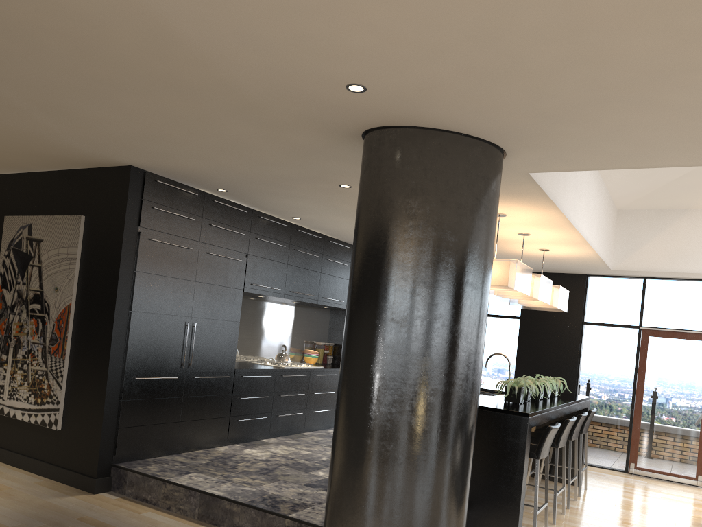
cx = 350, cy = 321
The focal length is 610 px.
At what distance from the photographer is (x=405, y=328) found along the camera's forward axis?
3.40m

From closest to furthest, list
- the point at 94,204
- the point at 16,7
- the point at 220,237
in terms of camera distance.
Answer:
1. the point at 16,7
2. the point at 94,204
3. the point at 220,237

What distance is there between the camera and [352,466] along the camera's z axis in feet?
11.3

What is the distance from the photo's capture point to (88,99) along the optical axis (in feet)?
11.6

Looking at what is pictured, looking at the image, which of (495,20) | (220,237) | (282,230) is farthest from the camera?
(282,230)

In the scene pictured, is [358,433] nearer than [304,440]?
Yes

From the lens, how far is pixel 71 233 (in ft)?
17.4

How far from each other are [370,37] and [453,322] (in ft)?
5.33

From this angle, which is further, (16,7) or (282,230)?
(282,230)

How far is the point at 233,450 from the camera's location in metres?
6.16

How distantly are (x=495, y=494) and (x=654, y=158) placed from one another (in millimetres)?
2658

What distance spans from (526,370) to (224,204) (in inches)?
210

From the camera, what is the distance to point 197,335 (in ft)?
19.2

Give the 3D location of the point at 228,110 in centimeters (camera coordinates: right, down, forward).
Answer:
(-70, -121, 348)

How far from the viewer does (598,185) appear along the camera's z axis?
660cm

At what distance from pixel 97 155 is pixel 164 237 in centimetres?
88

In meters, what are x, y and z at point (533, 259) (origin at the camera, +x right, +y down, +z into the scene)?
(2.39, -0.81, 7.93)

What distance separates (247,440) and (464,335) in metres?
3.82

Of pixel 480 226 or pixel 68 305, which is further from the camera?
pixel 68 305

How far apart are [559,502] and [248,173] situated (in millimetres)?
4542

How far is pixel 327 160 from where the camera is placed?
4285 mm

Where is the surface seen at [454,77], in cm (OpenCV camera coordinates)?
(47, -110, 274)

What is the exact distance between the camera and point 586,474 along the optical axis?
7.06 meters
